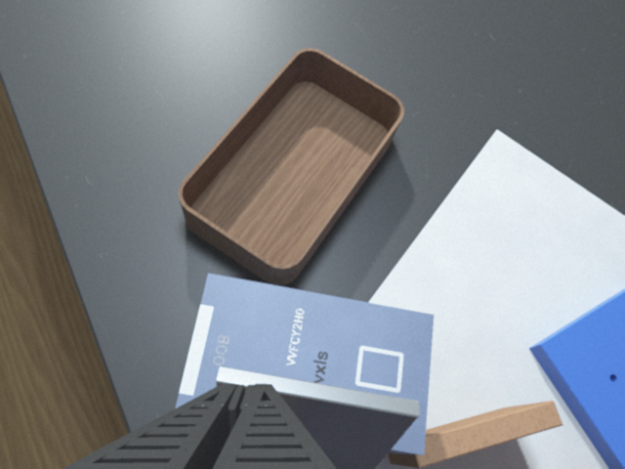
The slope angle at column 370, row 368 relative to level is 0 degrees.
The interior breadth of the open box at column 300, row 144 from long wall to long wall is 84 millimeters.
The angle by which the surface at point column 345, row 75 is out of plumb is 1 degree.
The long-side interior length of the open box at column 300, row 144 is 147 millimeters.
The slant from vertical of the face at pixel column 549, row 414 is 90 degrees.
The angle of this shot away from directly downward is 22 degrees.
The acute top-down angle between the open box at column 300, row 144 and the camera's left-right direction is 57 degrees.
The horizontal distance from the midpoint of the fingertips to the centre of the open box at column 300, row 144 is 168 millimeters.
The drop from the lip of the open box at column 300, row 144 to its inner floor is 34 millimeters.
